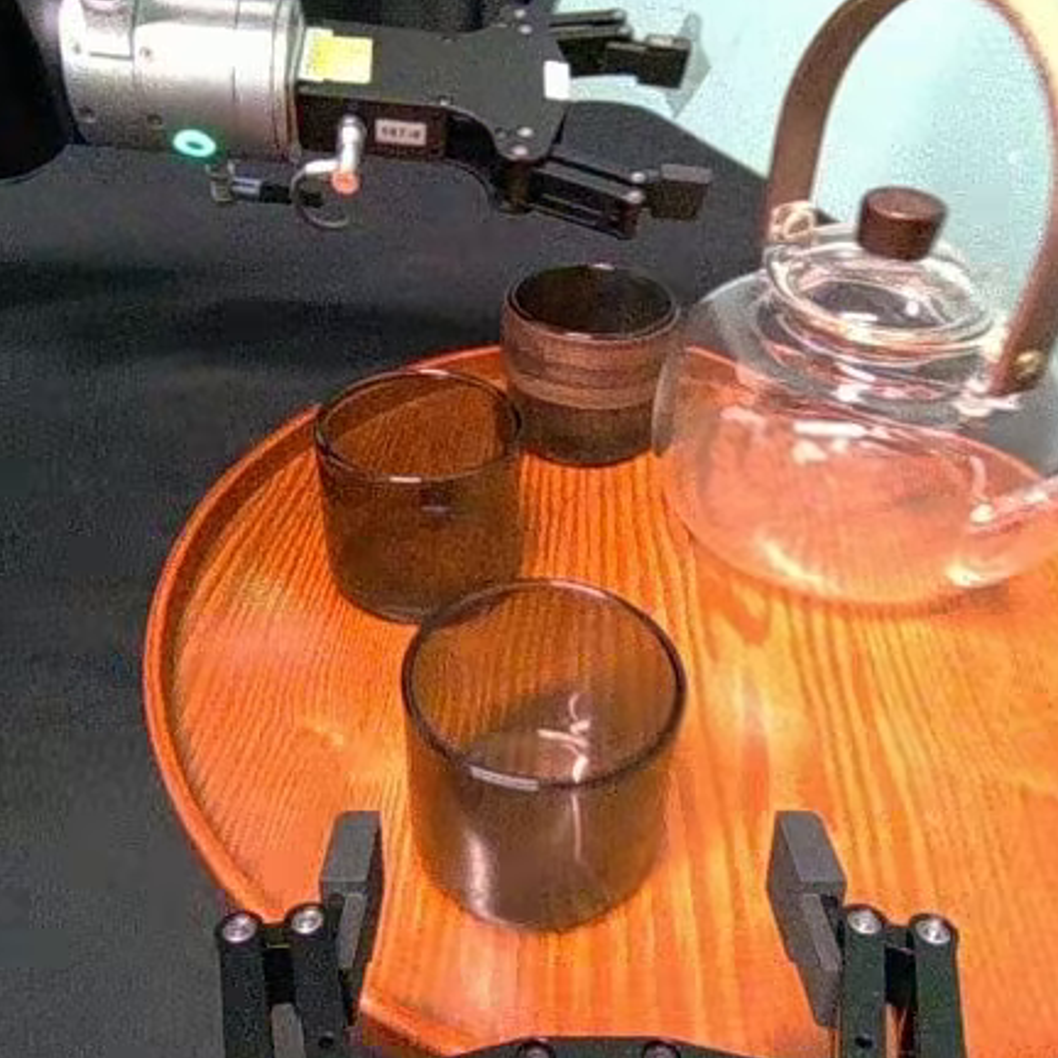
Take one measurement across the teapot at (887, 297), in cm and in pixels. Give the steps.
Real span ≈ 18.9 cm
Opposite edges: (845, 3), (930, 599)
Apparent span = √((930 - 845)² + (599 - 3)²) = 602 px
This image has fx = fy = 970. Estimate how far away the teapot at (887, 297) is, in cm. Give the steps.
Distance = focal length × real span / apparent span = 970 × 18.9 / 602 = 30.5 cm
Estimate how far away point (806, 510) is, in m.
0.312
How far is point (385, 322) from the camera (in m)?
0.497
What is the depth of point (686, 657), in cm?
31.1
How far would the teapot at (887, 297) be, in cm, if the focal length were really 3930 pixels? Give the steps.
Distance = focal length × real span / apparent span = 3930 × 18.9 / 602 = 123.4 cm
